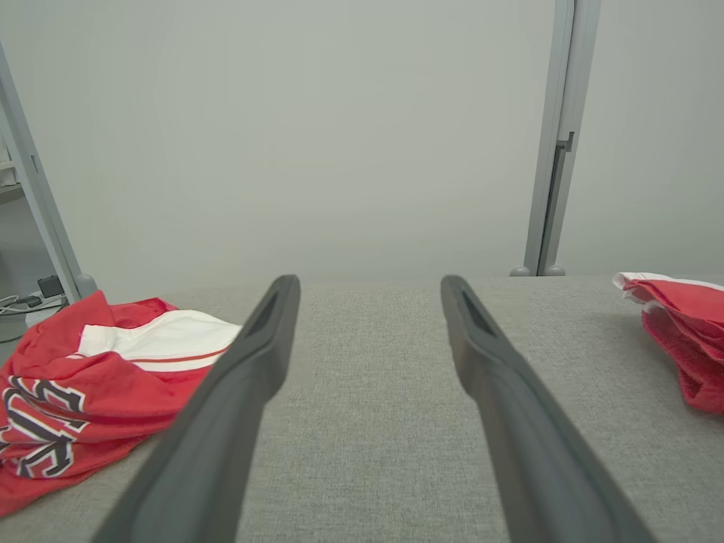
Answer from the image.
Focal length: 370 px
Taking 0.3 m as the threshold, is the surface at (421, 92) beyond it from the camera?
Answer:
yes
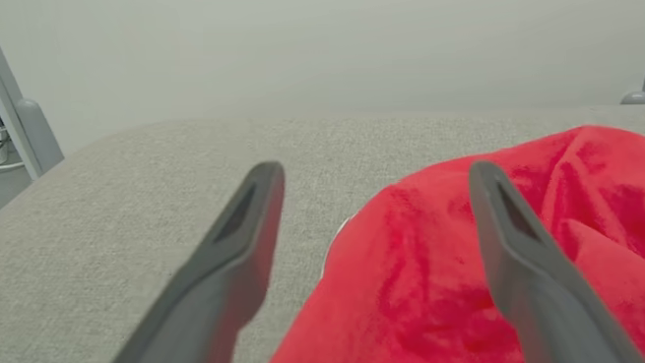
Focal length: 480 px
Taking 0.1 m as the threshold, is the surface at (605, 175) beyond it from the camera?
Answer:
yes
